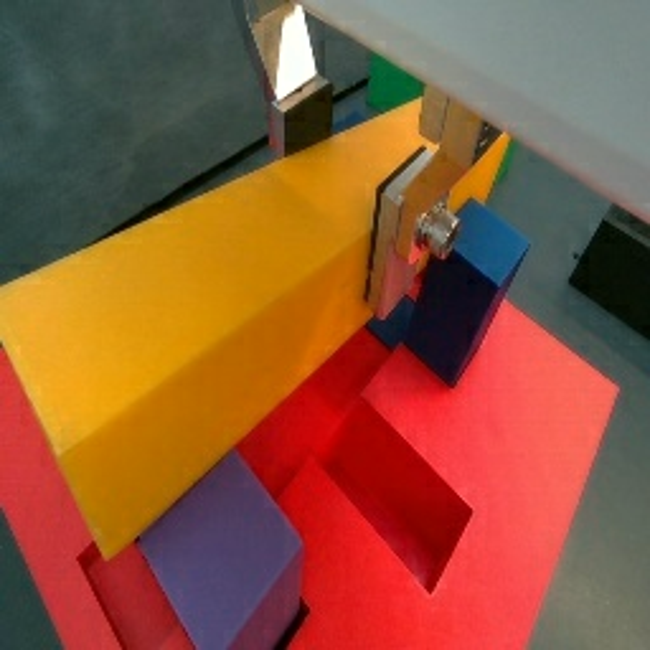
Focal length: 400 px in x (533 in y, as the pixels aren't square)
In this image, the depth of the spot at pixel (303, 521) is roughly 0.160 metres.
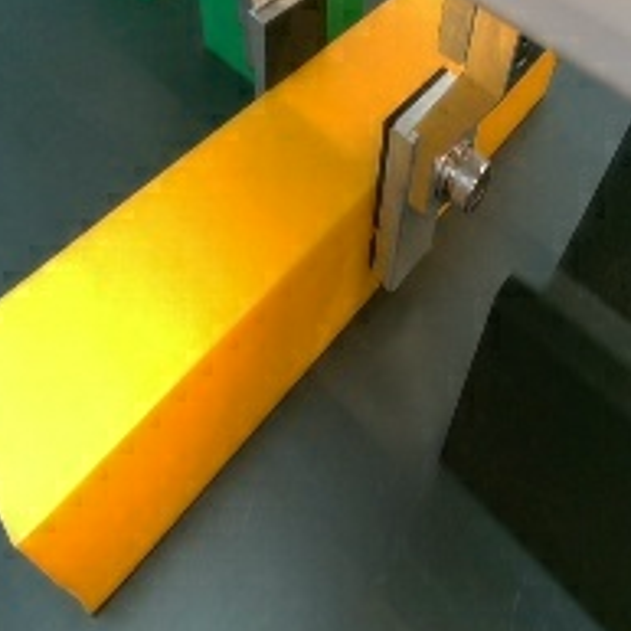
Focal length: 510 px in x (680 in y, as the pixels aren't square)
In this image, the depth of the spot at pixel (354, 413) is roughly 0.134 metres.
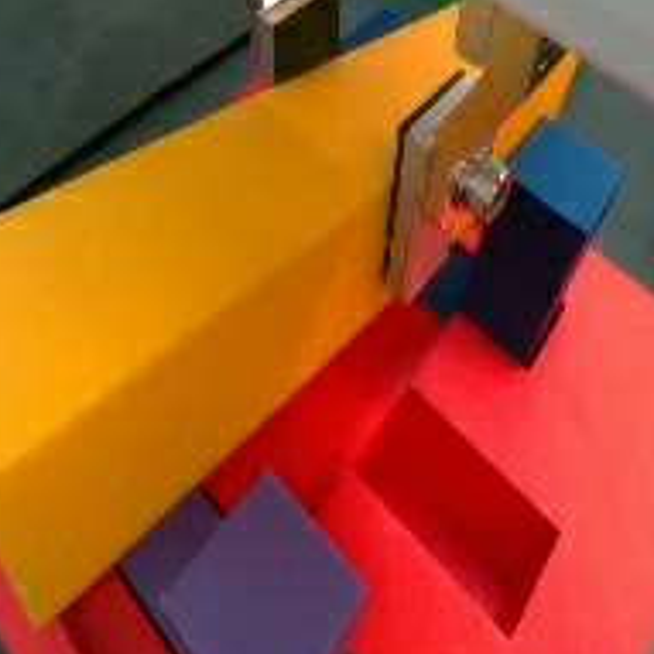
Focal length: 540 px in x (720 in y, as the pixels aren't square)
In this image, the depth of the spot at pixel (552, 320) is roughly 0.218 metres.
